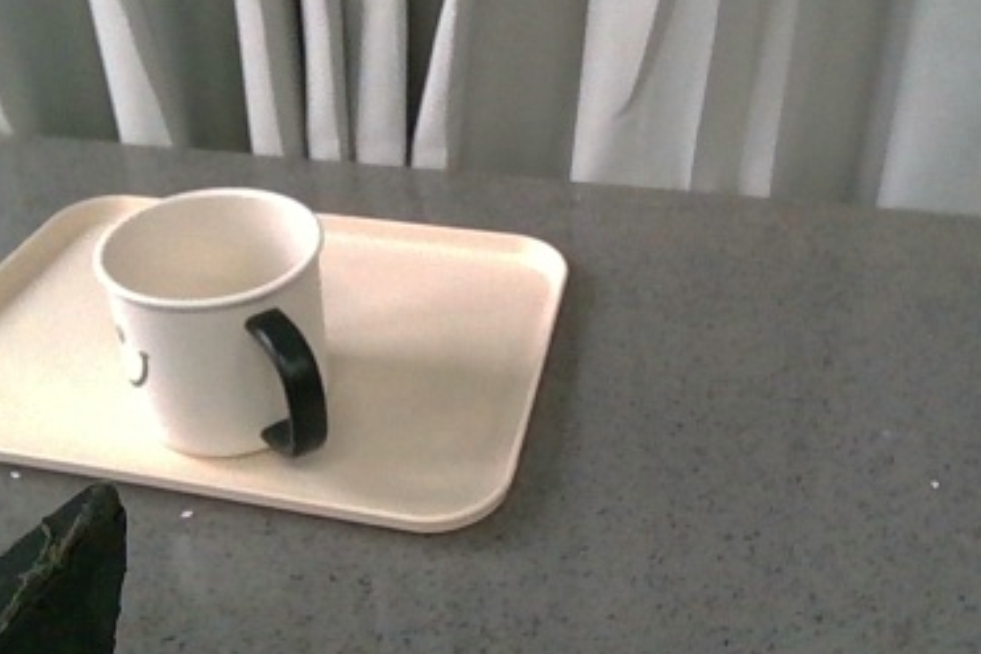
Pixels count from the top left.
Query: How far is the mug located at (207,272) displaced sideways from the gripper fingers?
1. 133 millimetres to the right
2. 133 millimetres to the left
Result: 2. 133 millimetres to the left
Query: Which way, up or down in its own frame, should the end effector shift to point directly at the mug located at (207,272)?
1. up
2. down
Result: 2. down
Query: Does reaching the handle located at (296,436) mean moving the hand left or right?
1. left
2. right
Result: 1. left
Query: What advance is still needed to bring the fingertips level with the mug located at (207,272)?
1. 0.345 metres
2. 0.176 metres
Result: 1. 0.345 metres
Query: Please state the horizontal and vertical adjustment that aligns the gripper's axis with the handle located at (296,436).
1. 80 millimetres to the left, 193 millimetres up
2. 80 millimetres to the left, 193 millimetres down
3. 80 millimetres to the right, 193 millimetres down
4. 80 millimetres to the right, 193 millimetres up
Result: 2. 80 millimetres to the left, 193 millimetres down
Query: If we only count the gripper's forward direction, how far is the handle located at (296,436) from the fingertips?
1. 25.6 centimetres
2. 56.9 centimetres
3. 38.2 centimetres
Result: 1. 25.6 centimetres
